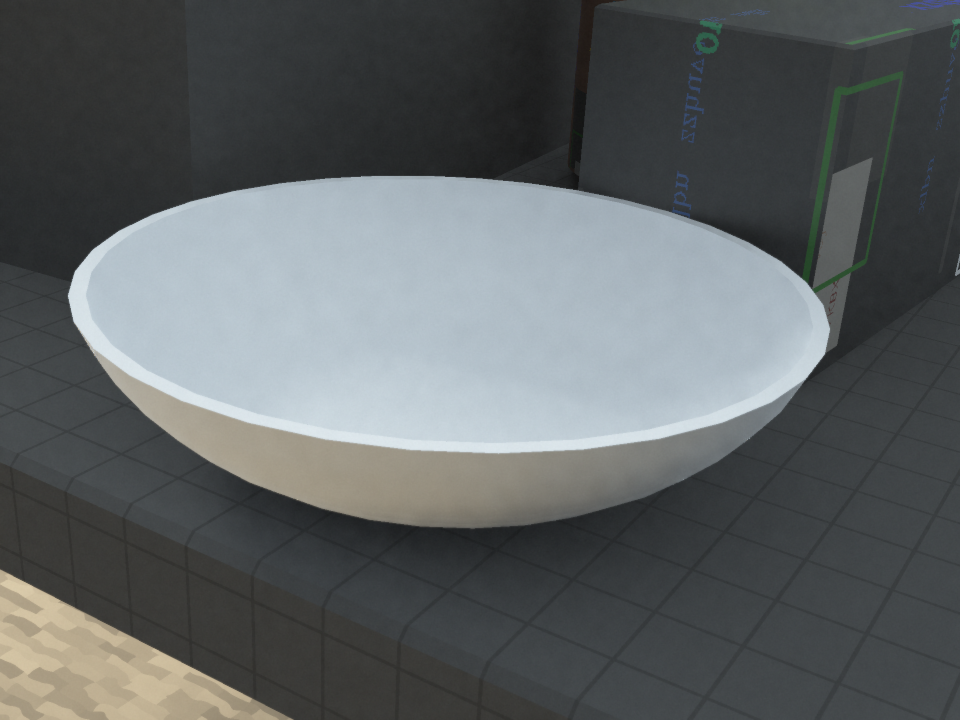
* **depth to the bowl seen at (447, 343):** 28.4cm.
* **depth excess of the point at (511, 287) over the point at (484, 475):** 11.6cm.
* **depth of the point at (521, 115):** 43.6cm.
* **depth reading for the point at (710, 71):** 26.9cm.
